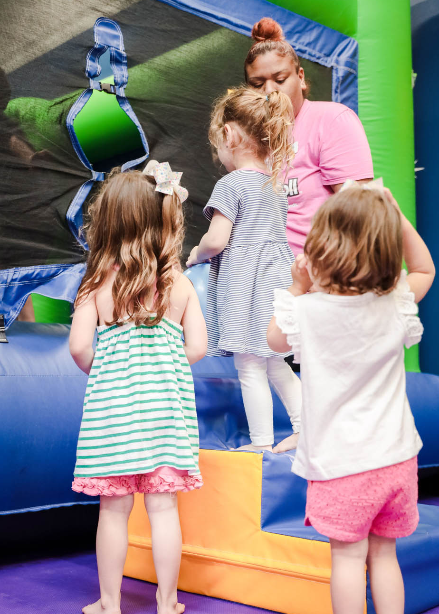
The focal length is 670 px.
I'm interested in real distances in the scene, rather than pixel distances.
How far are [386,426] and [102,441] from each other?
545mm

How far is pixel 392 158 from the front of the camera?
2.71 metres

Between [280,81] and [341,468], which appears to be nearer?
[341,468]

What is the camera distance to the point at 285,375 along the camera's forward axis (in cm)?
172

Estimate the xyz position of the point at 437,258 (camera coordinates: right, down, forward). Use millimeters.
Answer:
(905, -202, 2763)

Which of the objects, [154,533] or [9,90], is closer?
[154,533]

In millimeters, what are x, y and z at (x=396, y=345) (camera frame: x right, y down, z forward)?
(283, 61, 1071)

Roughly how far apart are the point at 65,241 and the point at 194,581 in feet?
3.21

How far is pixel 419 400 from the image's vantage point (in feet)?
7.82

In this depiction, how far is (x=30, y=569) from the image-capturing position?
1658 mm

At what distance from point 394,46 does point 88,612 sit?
2442 millimetres

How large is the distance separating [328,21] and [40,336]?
179cm

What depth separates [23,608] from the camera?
4.48 feet

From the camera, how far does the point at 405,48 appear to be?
281 centimetres

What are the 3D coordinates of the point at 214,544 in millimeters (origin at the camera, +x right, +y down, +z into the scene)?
(-12, 510, 1444)

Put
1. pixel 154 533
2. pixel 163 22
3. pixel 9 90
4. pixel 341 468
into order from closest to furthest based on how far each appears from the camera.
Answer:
pixel 341 468 → pixel 154 533 → pixel 9 90 → pixel 163 22

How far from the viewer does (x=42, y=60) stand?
6.12 feet

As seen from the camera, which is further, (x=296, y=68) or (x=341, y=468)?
(x=296, y=68)

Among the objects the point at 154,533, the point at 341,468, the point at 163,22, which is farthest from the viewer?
the point at 163,22

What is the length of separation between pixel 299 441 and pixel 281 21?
6.26 feet

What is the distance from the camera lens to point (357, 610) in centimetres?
101

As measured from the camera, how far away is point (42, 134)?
187cm

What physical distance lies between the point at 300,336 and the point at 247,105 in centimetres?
88
